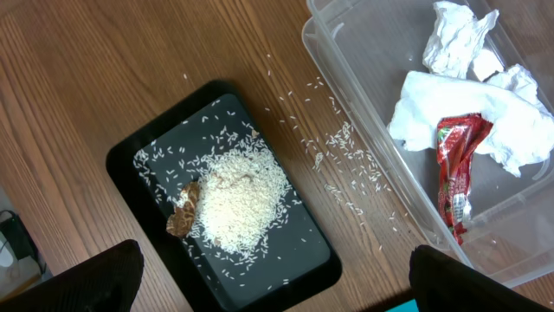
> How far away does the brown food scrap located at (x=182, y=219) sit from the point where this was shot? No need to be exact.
35 centimeters.
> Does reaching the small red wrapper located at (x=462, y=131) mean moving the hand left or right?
Right.
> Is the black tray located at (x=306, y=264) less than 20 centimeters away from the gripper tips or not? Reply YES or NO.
NO.
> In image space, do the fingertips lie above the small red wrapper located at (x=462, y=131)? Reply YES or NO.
NO.
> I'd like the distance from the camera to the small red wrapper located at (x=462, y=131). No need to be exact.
30 centimeters.
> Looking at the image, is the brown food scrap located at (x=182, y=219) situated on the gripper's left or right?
Left.
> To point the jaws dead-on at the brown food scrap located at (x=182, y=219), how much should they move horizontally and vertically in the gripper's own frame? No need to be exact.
Left 12 centimeters, down 15 centimeters.
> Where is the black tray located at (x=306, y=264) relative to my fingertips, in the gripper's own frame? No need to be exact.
Right 4 centimeters, down 21 centimeters, forward 19 centimeters.
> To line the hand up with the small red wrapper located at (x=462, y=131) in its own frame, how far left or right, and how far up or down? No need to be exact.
Right 20 centimeters, down 3 centimeters.
